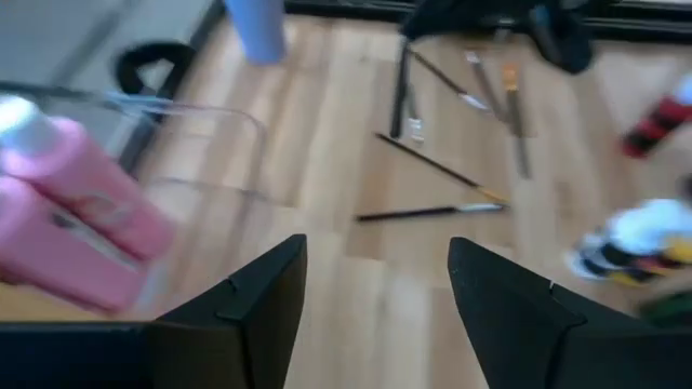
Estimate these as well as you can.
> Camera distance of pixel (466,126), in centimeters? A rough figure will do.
41 cm
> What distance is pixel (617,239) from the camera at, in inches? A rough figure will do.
11 in
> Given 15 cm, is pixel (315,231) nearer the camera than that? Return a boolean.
false
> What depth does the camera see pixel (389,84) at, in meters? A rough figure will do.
0.45 m
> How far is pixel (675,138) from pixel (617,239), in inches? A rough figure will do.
9 in
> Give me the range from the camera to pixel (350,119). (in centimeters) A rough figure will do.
42 cm
